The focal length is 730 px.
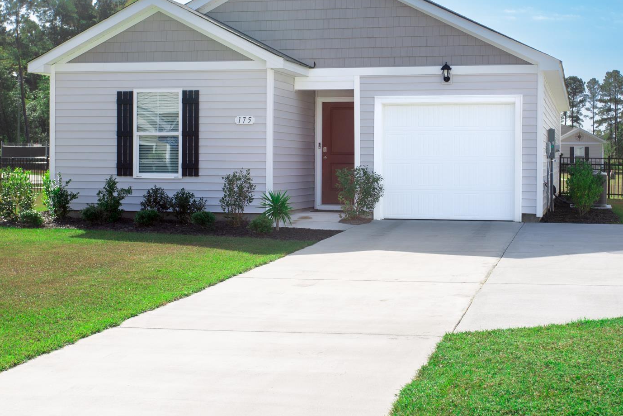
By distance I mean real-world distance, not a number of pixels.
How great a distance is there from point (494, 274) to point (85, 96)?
29.2 feet

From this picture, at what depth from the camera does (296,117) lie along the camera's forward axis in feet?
47.0

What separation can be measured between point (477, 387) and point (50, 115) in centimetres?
1144

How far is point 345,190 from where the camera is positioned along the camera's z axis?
13.3 meters

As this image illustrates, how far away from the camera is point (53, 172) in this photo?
45.3 feet

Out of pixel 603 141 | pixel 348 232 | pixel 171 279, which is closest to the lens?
pixel 171 279

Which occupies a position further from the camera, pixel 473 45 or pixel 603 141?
pixel 603 141

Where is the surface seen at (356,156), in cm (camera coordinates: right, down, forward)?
(86, -97, 1370)

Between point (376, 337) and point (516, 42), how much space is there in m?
8.73

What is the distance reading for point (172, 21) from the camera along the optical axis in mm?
13188

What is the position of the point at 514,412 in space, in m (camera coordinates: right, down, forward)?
(1.03, 1.04, 3.72)

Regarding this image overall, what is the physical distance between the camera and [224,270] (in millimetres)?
8391

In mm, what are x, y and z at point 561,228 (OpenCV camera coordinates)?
(4265, 355, 12281)

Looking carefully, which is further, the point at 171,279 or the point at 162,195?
the point at 162,195

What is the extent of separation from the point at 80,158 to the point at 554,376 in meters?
11.3

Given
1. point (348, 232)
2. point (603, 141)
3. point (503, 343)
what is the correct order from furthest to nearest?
1. point (603, 141)
2. point (348, 232)
3. point (503, 343)

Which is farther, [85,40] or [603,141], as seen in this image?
[603,141]

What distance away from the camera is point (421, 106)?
13506mm

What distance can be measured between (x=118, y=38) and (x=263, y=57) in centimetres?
286

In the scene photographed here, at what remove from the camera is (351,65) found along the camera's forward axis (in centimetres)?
1383

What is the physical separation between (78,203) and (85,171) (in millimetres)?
623

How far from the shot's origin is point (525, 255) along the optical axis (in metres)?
9.29

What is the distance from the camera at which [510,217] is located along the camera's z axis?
43.7 ft
